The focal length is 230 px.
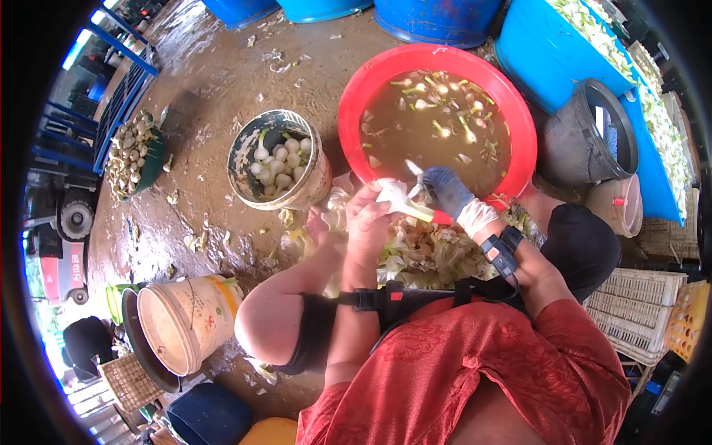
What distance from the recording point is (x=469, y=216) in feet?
1.191

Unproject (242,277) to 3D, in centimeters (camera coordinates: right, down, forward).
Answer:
(-46.7, 18.8, 71.3)

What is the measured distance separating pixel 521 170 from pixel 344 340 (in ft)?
2.016

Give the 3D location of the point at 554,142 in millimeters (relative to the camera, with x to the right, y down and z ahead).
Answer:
(553, -252, 485)

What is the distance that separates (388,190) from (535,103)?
860 mm

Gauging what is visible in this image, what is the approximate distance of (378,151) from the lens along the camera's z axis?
0.631 metres

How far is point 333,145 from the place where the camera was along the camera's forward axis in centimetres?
71.9

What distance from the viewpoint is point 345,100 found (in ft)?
1.805

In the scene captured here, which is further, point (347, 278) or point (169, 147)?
point (169, 147)

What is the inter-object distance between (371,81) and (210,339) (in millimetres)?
924

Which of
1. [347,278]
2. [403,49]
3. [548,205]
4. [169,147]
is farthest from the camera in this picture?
[169,147]

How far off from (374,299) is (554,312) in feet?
0.884

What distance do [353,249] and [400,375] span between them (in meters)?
0.188

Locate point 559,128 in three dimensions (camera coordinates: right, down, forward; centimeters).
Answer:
(55.1, -28.5, 44.5)

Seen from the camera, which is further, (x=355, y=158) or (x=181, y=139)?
(x=181, y=139)

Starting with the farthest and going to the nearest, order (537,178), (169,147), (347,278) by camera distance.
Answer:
(169,147) → (537,178) → (347,278)

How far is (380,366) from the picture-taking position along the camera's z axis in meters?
0.237

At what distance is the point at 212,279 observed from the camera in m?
0.631

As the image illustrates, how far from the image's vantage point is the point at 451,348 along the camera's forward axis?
22.2 centimetres

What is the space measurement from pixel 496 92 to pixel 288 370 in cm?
91.6

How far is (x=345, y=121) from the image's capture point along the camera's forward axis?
548mm

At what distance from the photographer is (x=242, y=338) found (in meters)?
0.277

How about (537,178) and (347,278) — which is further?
(537,178)
